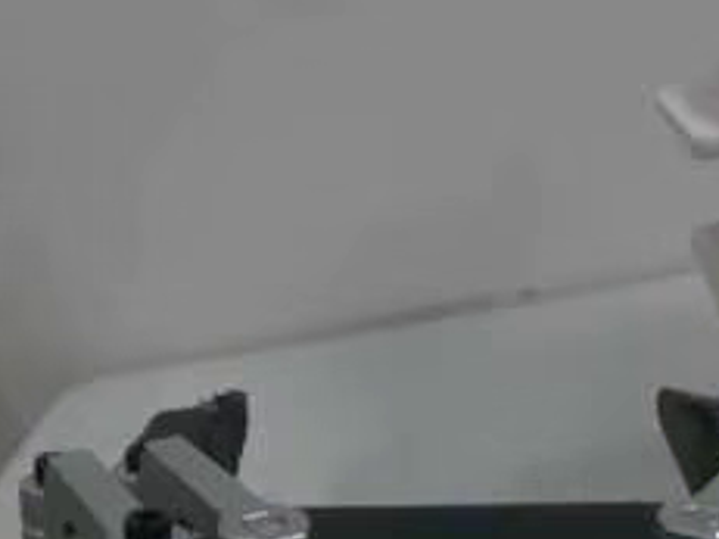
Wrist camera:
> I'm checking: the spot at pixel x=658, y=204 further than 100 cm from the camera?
no
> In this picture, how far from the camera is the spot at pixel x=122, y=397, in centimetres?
Roughly 69.4 cm from the viewpoint.
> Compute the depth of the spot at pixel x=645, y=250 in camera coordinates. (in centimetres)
That's 69.8 cm.
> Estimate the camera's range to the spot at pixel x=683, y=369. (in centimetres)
The camera is 56.5 cm from the spot at pixel x=683, y=369.
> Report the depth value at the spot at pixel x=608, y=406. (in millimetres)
Close to 544 mm.
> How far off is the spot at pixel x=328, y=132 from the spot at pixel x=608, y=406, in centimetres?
Around 25.8 cm.
